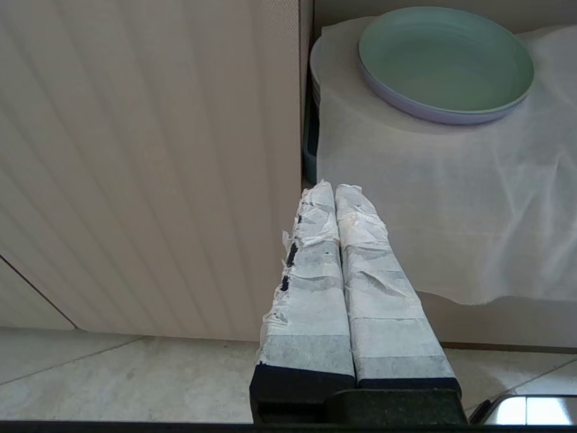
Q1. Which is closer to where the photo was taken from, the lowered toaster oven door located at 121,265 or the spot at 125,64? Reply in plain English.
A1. The camera can't see the lowered toaster oven door from here.

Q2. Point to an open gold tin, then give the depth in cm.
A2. I can't see the open gold tin here.

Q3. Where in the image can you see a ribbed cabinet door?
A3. 97,150

